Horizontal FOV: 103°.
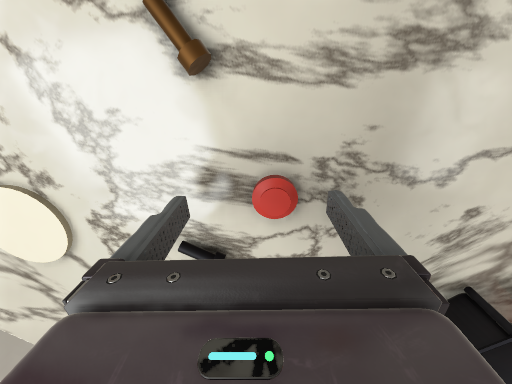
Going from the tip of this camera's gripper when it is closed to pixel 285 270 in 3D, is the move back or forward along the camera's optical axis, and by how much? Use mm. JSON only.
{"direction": "back", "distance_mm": 94}

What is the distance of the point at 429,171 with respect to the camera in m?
0.169

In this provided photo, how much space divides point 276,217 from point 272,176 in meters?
0.038

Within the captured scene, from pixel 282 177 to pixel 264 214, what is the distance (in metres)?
0.037

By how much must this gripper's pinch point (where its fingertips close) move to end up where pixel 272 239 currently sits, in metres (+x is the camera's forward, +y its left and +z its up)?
(0.041, -0.016, -0.038)

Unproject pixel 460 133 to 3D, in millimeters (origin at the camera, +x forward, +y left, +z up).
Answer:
(156, -157, 45)

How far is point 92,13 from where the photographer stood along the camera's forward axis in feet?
0.445

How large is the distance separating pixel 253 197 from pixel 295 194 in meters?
0.036

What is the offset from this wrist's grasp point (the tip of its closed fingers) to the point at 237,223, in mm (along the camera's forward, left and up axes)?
(35, 19, -21)

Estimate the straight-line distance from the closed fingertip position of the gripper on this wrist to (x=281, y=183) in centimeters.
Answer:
2.7

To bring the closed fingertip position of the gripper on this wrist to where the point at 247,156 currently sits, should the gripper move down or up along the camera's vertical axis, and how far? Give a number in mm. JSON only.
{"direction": "up", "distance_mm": 40}

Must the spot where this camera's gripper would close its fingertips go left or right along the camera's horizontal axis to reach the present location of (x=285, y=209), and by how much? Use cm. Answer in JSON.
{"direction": "right", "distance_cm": 2.5}

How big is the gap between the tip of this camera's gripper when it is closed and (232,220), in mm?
45

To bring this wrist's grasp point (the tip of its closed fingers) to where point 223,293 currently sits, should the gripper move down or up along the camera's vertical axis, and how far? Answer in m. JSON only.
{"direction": "down", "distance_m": 0.021}

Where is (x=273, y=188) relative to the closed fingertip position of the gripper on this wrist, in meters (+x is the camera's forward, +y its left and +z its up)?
(0.003, -0.014, 0.013)

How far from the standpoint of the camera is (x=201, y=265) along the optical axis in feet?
0.241

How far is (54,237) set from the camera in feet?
0.685

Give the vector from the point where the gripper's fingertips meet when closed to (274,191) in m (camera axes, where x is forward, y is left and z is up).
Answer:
(0.004, -0.015, 0.010)

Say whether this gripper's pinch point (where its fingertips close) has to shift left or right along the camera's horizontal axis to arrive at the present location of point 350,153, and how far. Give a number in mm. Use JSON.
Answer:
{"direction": "right", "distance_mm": 77}

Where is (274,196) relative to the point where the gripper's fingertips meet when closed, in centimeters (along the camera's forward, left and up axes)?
(0.6, -1.5, 0.6)
